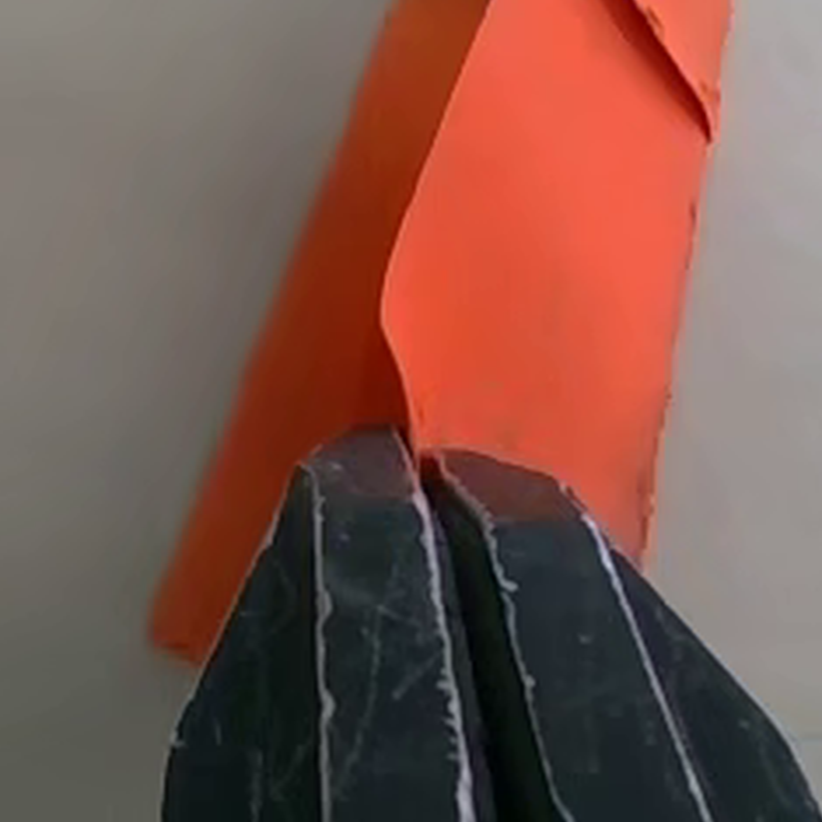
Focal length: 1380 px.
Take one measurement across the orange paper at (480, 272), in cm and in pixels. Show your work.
Actual span ≈ 3.7 cm
Edge pixels: (313, 207), (671, 348)
Span in pixels = √((671 − 313)² + (348 − 207)²) = 385 px
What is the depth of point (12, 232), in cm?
11.4
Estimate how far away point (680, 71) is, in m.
0.146
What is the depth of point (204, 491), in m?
0.111
